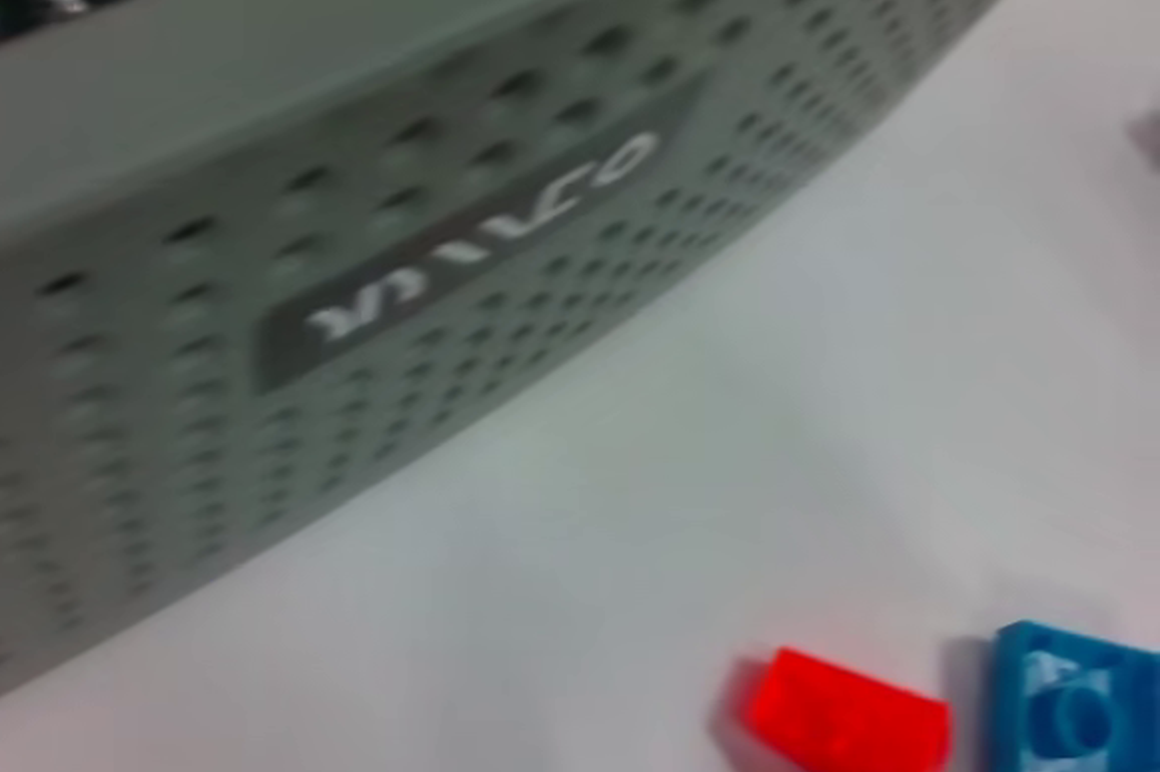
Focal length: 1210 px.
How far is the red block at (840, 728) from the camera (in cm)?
21.5
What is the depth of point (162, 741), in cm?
21.0
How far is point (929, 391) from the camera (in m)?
0.27
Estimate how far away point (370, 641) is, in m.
0.22
